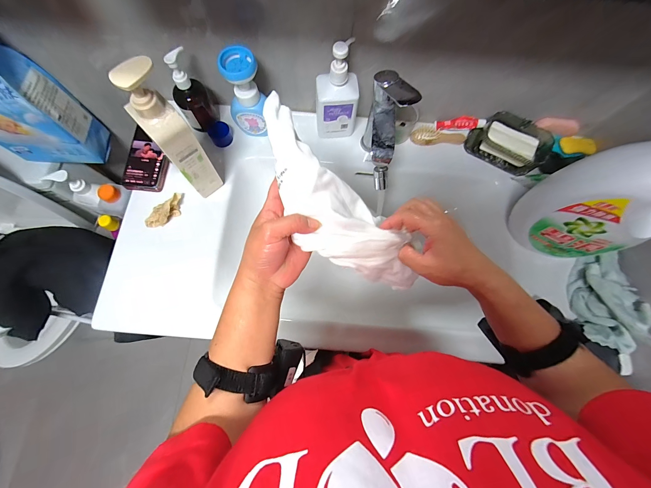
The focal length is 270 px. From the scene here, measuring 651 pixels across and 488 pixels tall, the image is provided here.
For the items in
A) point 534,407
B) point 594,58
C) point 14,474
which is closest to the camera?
point 534,407

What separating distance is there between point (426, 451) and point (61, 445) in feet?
5.68

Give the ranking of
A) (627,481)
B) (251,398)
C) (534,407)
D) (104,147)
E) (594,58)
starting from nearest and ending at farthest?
(627,481) < (534,407) < (251,398) < (594,58) < (104,147)

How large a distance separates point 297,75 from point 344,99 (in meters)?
0.12

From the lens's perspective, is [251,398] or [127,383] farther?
[127,383]

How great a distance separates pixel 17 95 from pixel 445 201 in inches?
36.07

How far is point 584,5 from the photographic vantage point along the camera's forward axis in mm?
426

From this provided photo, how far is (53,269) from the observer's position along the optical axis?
55.4 centimetres

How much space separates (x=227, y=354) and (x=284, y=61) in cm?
54.5

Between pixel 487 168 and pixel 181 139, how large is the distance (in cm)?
61.1

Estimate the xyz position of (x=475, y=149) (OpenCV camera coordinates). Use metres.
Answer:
(0.338, -0.213, 0.615)

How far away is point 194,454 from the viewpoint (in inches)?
8.53

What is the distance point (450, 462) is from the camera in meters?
0.17

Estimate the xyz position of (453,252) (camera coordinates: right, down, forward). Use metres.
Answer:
(0.144, 0.009, 0.308)

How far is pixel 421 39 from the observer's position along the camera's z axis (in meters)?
0.48

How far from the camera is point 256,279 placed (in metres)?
0.29

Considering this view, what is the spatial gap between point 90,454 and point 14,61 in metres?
1.52

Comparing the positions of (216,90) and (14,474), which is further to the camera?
(14,474)

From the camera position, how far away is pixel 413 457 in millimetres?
184

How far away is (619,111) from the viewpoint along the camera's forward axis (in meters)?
0.60

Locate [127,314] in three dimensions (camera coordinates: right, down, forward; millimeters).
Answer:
(-395, 140, 545)

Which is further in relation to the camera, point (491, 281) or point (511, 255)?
point (511, 255)

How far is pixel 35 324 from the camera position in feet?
1.93
